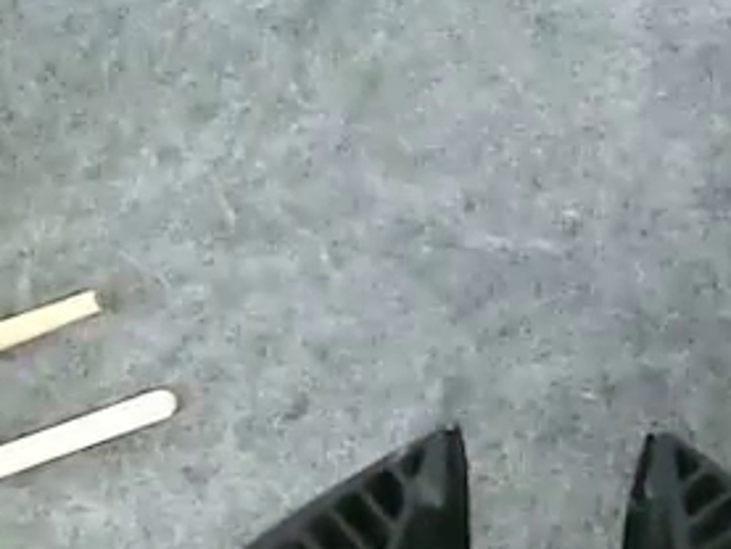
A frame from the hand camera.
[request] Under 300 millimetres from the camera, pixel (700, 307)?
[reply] Yes.
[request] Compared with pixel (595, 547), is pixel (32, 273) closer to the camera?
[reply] No.
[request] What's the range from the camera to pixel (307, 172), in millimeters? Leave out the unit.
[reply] 240
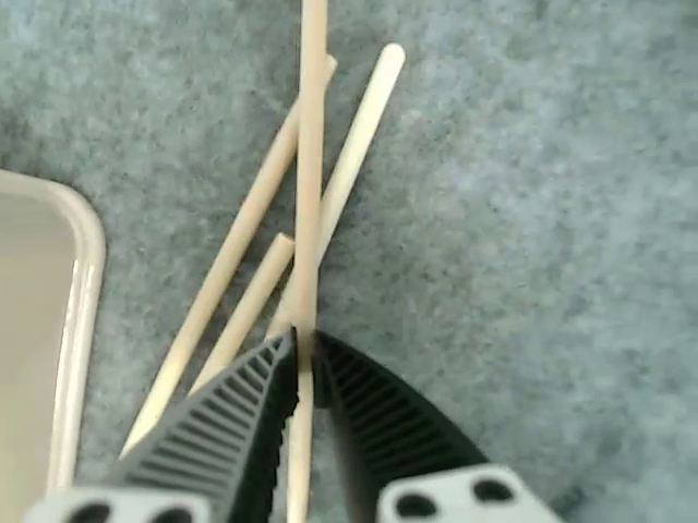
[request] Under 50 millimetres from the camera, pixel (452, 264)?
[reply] No.
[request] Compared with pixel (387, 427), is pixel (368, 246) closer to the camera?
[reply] No.
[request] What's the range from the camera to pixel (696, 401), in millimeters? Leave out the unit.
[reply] 132
